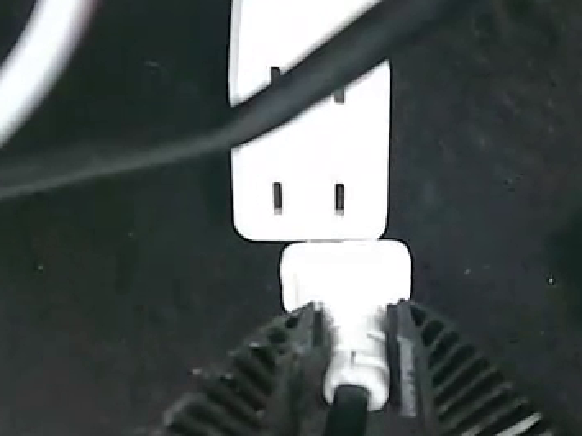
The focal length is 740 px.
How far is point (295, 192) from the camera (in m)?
0.138
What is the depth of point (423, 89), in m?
0.150
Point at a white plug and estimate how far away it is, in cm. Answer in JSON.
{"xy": [346, 279], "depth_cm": 13.3}
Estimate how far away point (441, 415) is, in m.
0.097
